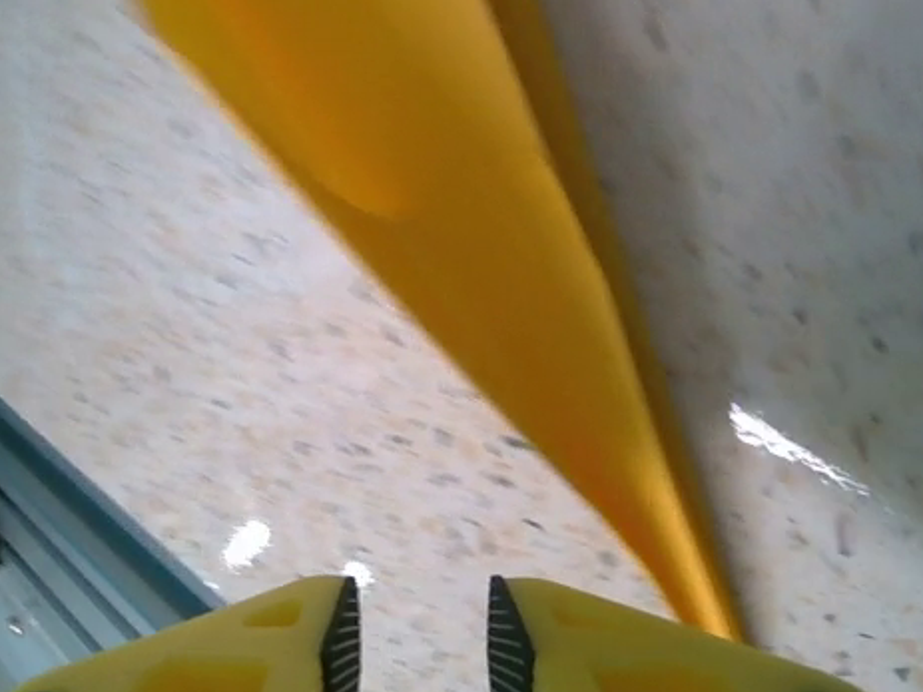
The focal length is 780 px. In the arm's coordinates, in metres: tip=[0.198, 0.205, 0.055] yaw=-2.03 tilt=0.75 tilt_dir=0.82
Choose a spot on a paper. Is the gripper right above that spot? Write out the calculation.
Paper: at (411, 176)
Going straight down, the gripper lands at: (617, 476)
Offset right in the picture: about -0.045 m
Offset up in the picture: about 0.046 m
Picture right, in the arm's axes = (cos(yaw), sin(yaw)) = (cos(-2.03), sin(-2.03)) = (-0.443, -0.896)
Picture up, in the arm's axes = (-sin(yaw), cos(yaw)) = (0.896, -0.443)
Move = offset right * picture right + offset up * picture up = -0.045 * (-0.443, -0.896) + 0.046 * (0.896, -0.443) = (0.061, 0.020) m
New position = tip + move = (0.198, 0.205) + (0.061, 0.020) = (0.259, 0.225) m
Distance to move = sqrt(0.061^2 + 0.020^2) = 0.064 m
Lined up (within 0.02 m)? 0.064 >= 0.02, so no
